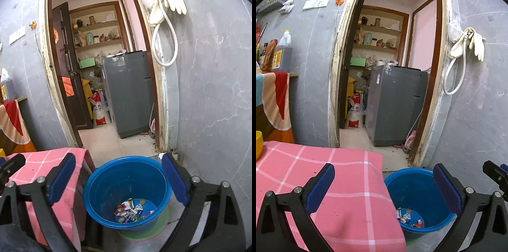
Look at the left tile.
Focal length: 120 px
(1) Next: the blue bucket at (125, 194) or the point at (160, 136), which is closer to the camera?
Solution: the blue bucket at (125, 194)
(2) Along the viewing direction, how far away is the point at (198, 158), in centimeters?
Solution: 64.3 cm
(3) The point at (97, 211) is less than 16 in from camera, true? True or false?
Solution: true
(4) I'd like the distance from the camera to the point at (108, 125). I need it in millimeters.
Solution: 1627 mm
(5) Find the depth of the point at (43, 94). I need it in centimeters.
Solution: 61.8 cm
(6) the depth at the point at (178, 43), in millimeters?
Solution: 543 mm
